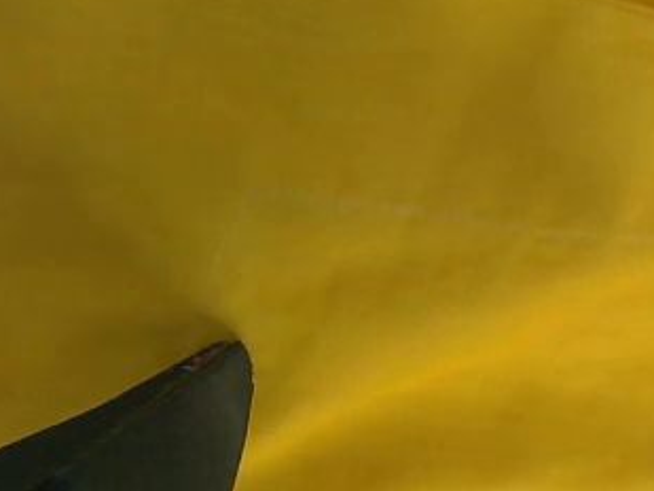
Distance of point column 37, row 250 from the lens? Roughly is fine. 13 centimetres
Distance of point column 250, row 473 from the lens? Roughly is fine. 16 centimetres
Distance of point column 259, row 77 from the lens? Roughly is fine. 12 centimetres
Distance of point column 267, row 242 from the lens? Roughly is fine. 14 centimetres
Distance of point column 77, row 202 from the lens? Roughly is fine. 13 centimetres
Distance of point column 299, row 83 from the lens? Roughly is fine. 12 centimetres
